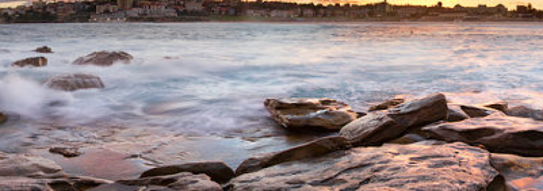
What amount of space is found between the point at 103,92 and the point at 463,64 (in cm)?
1452

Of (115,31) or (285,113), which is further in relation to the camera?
(115,31)

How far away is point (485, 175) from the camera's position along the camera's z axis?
3879 millimetres

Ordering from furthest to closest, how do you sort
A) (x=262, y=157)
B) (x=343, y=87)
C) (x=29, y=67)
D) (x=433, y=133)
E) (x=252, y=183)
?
1. (x=29, y=67)
2. (x=343, y=87)
3. (x=433, y=133)
4. (x=262, y=157)
5. (x=252, y=183)

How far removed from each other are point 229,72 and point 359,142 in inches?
451

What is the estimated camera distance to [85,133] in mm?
7536

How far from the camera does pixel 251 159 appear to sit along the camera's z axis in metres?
5.18

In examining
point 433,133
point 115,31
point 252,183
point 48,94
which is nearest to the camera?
point 252,183

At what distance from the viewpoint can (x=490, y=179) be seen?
12.6 feet

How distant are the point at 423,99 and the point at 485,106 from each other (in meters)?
2.19

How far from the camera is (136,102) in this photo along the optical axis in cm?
1056

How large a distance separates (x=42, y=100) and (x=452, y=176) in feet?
28.1

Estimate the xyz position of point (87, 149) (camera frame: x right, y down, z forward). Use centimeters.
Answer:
(-235, 69, 649)

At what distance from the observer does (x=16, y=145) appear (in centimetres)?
669

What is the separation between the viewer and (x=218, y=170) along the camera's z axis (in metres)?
4.89

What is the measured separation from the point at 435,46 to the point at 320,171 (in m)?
30.7

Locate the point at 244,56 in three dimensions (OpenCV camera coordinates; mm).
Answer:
(-1273, -1918, 24087)

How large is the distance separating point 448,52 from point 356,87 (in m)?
16.0

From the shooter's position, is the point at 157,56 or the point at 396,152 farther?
the point at 157,56

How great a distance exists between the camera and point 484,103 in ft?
31.2

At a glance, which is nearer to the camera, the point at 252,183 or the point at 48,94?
the point at 252,183

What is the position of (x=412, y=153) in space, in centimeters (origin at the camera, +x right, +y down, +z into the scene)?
(133, 55, 464)

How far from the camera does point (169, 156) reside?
6.26 meters
